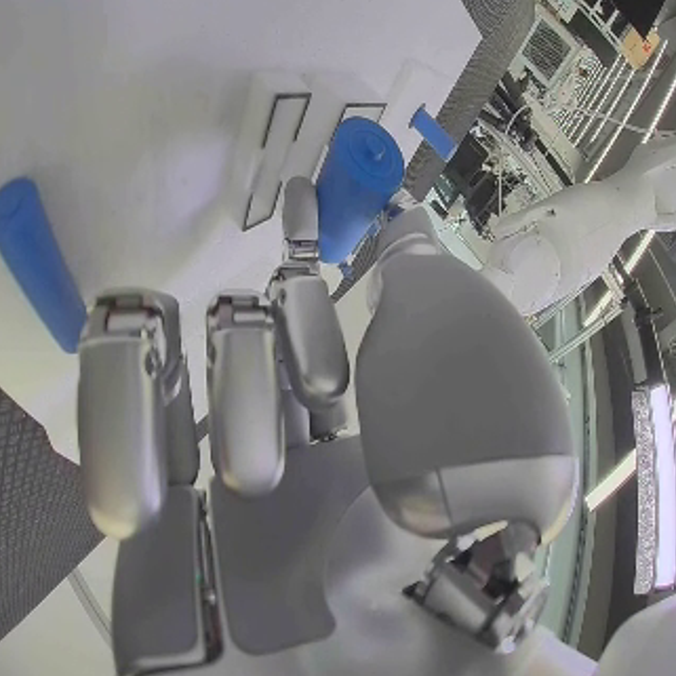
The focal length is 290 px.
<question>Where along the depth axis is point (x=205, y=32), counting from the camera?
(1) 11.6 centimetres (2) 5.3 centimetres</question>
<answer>2</answer>
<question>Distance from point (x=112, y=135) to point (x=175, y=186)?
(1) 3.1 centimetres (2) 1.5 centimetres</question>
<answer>1</answer>
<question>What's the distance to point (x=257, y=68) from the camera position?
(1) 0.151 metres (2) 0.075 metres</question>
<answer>2</answer>
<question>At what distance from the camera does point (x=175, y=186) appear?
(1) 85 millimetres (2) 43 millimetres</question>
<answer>1</answer>
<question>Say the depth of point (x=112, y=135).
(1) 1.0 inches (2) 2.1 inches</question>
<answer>2</answer>
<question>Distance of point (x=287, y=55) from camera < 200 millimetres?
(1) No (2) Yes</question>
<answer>2</answer>
